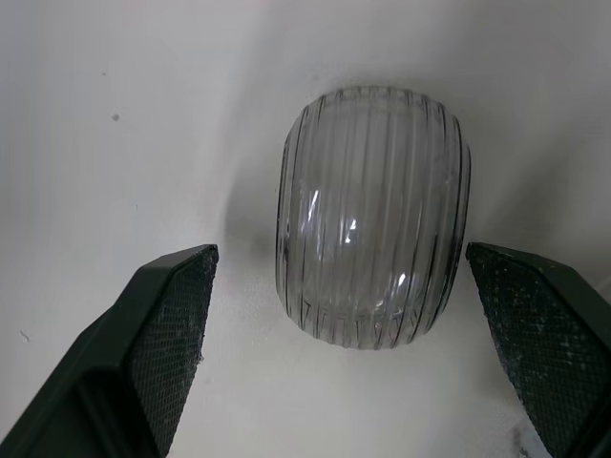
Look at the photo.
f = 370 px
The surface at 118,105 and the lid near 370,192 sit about 79 millimeters from each other.
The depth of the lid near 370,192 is 78 millimeters.
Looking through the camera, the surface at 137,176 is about 110 millimeters away.
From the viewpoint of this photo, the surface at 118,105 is 107 millimeters away.
